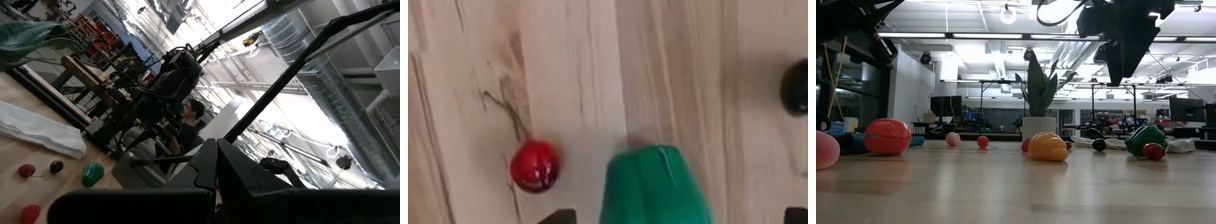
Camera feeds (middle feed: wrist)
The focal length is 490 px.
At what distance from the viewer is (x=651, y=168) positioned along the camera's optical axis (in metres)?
0.201

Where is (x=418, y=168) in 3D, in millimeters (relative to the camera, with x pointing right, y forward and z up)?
(-93, 245, -28)

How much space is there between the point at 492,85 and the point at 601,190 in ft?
0.233

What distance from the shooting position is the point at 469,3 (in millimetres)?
230

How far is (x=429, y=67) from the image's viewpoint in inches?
9.32

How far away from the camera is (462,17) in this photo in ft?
0.760

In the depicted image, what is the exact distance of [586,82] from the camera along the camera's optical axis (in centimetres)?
22.9

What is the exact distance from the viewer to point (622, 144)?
232 mm

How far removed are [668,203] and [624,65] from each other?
0.069 metres

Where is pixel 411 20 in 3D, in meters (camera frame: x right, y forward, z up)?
(-0.090, 0.235, 0.042)

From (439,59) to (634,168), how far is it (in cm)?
10.6

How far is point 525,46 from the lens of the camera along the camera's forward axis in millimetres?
230

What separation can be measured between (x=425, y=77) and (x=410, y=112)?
19 millimetres

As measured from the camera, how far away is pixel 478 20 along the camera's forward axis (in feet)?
0.758

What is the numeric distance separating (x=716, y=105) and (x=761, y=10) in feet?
0.152

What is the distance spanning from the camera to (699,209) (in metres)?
0.196

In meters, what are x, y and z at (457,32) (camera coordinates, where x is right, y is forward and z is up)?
(-0.069, 0.233, 0.036)

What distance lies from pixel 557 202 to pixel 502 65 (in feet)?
0.229
